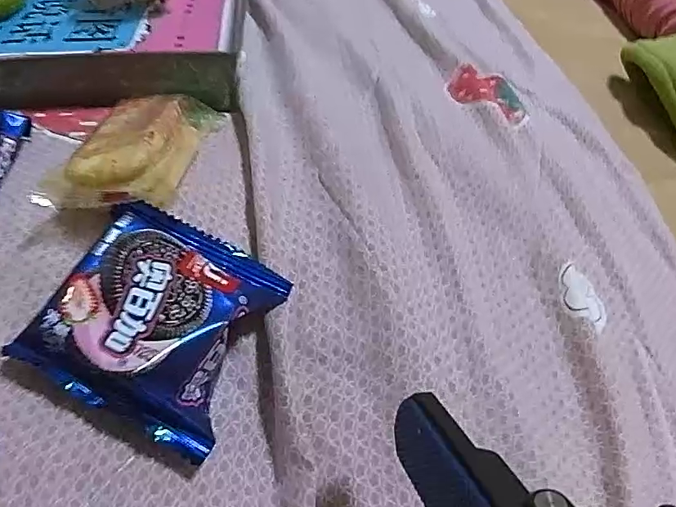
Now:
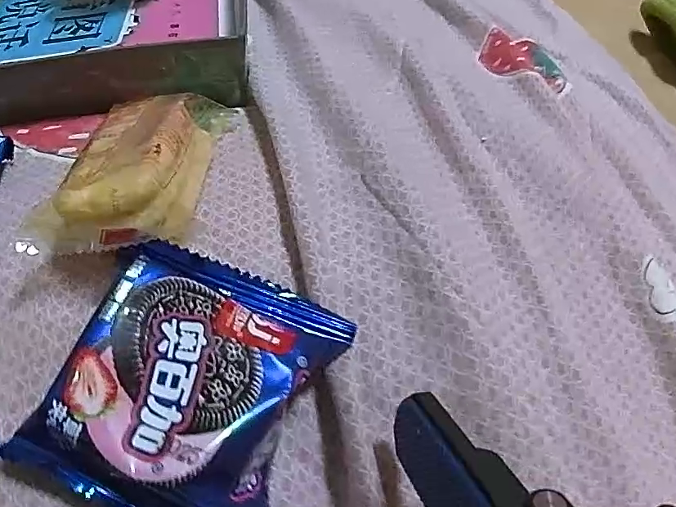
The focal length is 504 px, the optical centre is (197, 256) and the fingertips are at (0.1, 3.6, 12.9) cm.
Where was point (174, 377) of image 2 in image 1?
[143, 300]
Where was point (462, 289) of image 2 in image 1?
[386, 267]
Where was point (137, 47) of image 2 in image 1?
[146, 52]
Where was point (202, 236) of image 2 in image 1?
[180, 208]
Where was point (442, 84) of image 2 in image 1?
[406, 106]
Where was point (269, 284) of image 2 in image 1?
[226, 246]
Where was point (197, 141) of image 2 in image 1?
[185, 134]
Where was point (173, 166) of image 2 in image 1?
[163, 150]
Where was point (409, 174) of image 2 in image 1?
[358, 176]
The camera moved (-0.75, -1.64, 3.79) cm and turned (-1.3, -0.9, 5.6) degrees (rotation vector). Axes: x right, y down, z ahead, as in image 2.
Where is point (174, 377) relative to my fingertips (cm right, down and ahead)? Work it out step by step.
Same point in image 1: (143, 300)
Lens distortion: small
With the camera's turn undone = (143, 300) rotated by (1.3, 0.9, -5.6) degrees = (155, 293)
Disparity in y = 293 − 377 = -84 px
Pixels from centre = 293 − 256 = 37 px
Depth = (focal length × move down − pixels from centre × move ahead) ÷ disparity = (504 × (-1.64) − 37 × 3.79) ÷ (-84) = (-826.56 − 140.23) ÷ (-84) = -966.79 ÷ (-84) = 11.5 cm
Right of the camera = (x − centre x) × depth ÷ focal length = (174 − 197) × 11.5 ÷ 504 = -0.5 cm
Down from the camera = (y − centre y) × depth ÷ focal length = (377 − 256) × 11.5 ÷ 504 = 2.8 cm
Offset = (right, down, depth) − fingertips = (-0.5, 2.8, 11.5) − (0.1, 3.6, 12.9) = (-0.6, -0.8, -1.4) cm
Would the fingertips close on that exact spot? maybe
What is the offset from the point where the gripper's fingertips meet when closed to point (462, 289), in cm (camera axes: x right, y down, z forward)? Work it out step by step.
Same point in image 1: (386, 267)
Lens distortion: too large to triangulate
Estimated depth ≈ 14.0 cm
Right of the camera ≈ 8.2 cm
Down from the camera ≈ 1.0 cm
Offset = (right, down, depth) − fingertips = (8.2, 1.0, 14.0) − (0.1, 3.6, 12.9) = (8.1, -2.6, 1.1) cm
Would the fingertips close on that exact spot? no
